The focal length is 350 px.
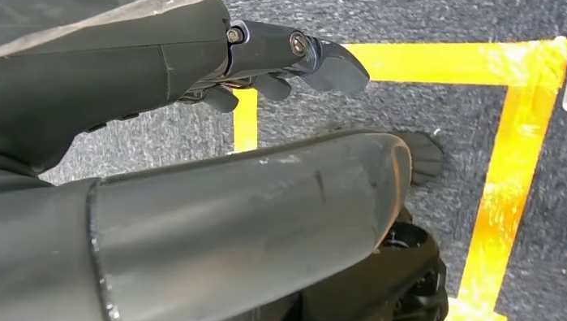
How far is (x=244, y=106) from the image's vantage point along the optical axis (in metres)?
0.759

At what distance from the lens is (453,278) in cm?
68.5

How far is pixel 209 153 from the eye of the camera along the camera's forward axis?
2.681ft

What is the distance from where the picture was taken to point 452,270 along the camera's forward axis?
0.682m

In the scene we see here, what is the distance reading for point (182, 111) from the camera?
823mm
